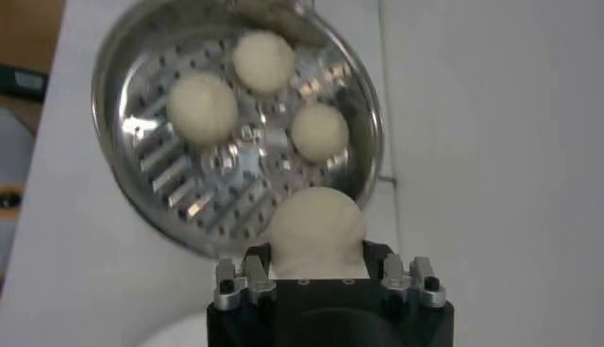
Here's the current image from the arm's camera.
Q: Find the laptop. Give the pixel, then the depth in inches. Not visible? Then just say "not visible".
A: not visible
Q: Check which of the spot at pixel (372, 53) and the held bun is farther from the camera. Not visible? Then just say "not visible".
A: spot at pixel (372, 53)
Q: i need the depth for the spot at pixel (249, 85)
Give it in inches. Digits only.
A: 14.8
